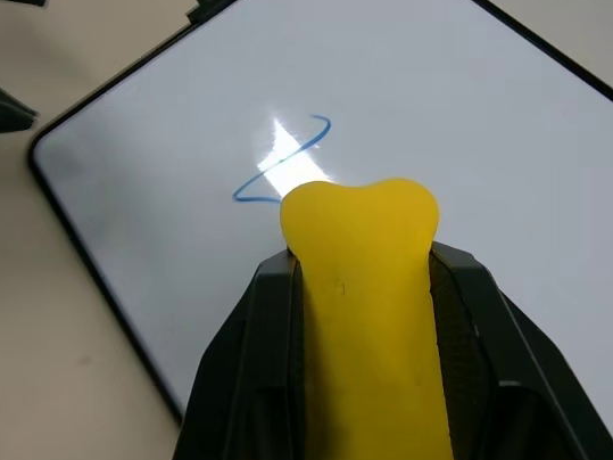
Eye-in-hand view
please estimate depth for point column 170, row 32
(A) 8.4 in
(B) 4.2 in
(A) 8.4 in
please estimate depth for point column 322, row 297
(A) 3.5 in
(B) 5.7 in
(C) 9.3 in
(A) 3.5 in
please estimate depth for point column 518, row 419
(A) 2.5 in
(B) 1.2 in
(A) 2.5 in
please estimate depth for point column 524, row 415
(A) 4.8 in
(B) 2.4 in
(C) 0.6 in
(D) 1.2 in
(B) 2.4 in
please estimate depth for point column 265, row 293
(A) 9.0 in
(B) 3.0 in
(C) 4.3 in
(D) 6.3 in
(B) 3.0 in
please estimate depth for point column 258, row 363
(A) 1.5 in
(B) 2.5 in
(B) 2.5 in
